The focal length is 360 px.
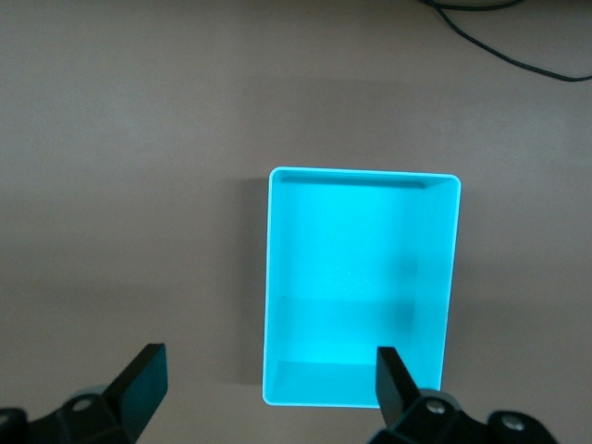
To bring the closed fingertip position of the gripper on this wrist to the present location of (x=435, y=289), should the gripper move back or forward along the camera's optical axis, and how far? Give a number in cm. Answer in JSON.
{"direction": "forward", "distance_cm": 33.0}

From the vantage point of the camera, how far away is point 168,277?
0.565 m

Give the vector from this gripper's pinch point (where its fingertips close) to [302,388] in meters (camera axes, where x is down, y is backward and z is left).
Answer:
(0.179, -0.351, -0.016)

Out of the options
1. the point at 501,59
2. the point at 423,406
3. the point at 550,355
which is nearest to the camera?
the point at 423,406

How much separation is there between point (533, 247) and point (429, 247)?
0.187m

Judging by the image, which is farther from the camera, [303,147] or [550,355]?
[550,355]

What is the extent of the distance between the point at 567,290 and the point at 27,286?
0.866 meters

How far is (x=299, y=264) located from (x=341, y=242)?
0.244 feet

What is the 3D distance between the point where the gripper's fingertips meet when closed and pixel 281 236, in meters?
0.396

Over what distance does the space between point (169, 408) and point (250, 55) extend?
1.897ft

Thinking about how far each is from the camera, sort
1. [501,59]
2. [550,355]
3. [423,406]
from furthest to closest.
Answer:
[550,355] > [501,59] > [423,406]

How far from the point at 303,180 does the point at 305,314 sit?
0.697 ft

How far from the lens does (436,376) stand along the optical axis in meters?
0.476

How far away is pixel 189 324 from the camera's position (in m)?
0.573

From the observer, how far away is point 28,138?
1.772 ft

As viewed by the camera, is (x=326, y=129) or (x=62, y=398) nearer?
(x=326, y=129)

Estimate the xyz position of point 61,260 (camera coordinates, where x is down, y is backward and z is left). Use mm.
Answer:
(58, -561, 374)

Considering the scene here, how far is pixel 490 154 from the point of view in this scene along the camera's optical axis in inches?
21.50

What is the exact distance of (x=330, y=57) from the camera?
530mm

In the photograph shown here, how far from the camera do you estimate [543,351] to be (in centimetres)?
58.1

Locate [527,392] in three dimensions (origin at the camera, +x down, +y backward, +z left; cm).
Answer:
(28.1, -58.8, -38.1)

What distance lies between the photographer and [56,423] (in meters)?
0.100

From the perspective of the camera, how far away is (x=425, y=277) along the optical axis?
20.91 inches

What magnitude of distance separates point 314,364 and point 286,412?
98 mm

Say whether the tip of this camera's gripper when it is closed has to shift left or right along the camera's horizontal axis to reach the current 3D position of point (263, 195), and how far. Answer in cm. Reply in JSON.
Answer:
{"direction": "left", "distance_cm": 4.3}

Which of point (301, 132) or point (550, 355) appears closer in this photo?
point (301, 132)

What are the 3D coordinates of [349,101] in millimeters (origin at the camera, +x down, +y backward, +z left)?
(-184, -537, -77)
